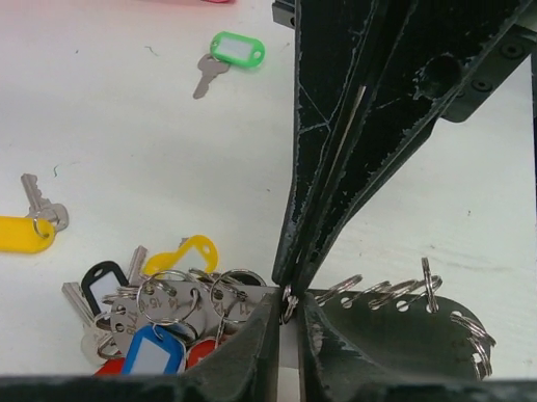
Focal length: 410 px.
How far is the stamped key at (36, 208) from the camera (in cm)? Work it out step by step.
Actual span ≈ 1.5 cm
Endpoints: (27, 217), (47, 198)
Apparent span = √((47 - 27)² + (217 - 198)²) = 28 px
Distance from the camera = focal length · actual span / apparent span = 410 · 1.5 / 28 = 22.0 cm
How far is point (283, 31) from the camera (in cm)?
35.0
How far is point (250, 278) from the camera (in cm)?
16.2
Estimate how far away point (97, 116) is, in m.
0.28
